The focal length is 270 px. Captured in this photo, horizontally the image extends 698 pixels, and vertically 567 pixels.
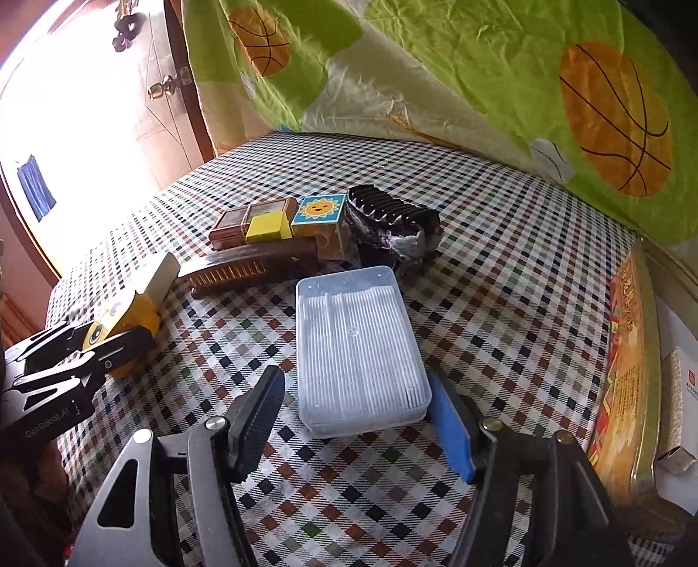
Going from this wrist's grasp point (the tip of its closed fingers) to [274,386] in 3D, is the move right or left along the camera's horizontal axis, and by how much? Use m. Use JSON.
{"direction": "left", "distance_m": 0.032}

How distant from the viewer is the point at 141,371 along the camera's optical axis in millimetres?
135

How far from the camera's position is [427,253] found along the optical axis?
0.139 meters

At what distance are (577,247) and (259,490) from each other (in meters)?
0.291

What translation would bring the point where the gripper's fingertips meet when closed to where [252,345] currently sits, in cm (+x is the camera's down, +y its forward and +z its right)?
(-1.1, 1.5, -5.8)

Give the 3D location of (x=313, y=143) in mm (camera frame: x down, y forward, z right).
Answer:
(-246, 366, -61)

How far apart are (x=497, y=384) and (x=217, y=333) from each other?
0.162m

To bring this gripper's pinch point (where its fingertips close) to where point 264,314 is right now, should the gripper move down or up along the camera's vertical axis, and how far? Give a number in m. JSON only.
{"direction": "up", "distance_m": 0.028}

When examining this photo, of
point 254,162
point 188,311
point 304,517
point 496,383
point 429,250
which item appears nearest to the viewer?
point 304,517

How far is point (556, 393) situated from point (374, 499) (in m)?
0.106

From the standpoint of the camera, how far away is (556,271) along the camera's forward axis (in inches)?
6.30

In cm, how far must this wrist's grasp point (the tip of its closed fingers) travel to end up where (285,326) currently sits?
5.0

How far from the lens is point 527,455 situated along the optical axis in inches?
2.27

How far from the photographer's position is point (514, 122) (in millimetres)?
209

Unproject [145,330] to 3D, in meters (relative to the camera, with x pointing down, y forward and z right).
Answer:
(0.019, 0.132, -0.131)

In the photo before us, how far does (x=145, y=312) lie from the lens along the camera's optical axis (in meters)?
0.138

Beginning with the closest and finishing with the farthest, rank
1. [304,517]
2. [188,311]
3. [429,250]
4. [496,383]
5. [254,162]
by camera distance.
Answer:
[304,517] → [496,383] → [429,250] → [188,311] → [254,162]

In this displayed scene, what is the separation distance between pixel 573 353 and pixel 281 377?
0.163 m

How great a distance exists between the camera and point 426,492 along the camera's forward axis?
8.8cm

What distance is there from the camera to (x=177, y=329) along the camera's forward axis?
15.6 cm

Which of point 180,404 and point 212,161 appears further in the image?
point 212,161

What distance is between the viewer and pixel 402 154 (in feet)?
0.999

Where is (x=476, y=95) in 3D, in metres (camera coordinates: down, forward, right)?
(-0.234, 0.215, 0.142)

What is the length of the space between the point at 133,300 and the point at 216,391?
8.4 cm

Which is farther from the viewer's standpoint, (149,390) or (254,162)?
(254,162)

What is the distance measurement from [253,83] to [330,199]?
1.331 feet
